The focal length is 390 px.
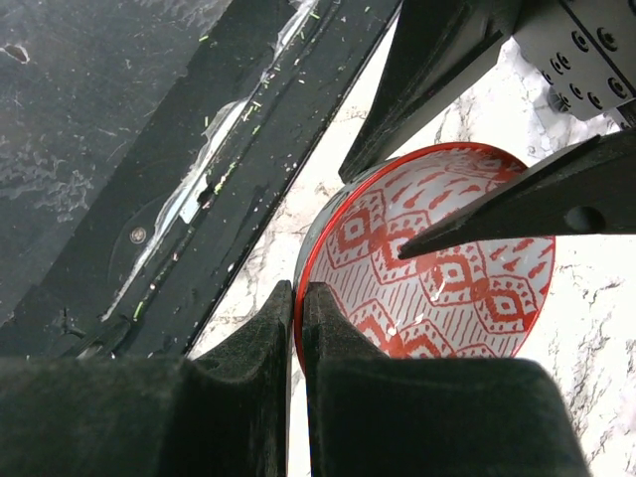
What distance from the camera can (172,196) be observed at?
298mm

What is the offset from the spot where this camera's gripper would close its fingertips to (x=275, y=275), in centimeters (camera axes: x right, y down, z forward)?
(-2.6, 0.8, 14.1)

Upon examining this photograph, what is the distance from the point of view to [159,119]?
0.312m

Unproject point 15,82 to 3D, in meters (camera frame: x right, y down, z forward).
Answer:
(-0.253, -0.131, 0.321)

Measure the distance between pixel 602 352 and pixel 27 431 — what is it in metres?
0.337

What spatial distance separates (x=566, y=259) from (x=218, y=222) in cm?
26.2

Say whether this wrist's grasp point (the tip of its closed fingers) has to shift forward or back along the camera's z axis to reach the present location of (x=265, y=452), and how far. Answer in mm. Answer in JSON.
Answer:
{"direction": "back", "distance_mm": 86}

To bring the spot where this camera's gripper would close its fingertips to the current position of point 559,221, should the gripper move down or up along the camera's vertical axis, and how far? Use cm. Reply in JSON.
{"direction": "up", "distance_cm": 2.3}

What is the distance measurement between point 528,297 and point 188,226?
0.233m

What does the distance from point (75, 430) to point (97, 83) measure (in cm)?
36.2

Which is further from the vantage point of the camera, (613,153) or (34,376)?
(613,153)

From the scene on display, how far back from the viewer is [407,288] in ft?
0.641

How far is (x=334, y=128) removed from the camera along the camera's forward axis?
1.013 ft

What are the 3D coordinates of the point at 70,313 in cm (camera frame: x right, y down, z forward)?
(-18.4, 5.4, 28.6)

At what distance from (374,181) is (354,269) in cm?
6.0

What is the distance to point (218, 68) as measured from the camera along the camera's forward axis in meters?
0.318

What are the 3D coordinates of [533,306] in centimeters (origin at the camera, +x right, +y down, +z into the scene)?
(9.6, 3.0, 17.4)

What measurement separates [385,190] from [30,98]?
0.321 m

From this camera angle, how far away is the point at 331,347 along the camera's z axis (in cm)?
8.4

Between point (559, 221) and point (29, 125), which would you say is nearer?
point (559, 221)

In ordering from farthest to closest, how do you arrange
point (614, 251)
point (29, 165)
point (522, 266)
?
1. point (29, 165)
2. point (614, 251)
3. point (522, 266)

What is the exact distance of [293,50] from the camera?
1.054ft

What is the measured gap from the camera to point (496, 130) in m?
0.305

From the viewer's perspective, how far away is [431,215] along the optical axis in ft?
0.602

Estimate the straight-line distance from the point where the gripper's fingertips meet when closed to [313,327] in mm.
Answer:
53

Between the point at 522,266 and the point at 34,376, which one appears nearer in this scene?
the point at 34,376

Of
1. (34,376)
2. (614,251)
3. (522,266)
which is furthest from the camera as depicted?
(614,251)
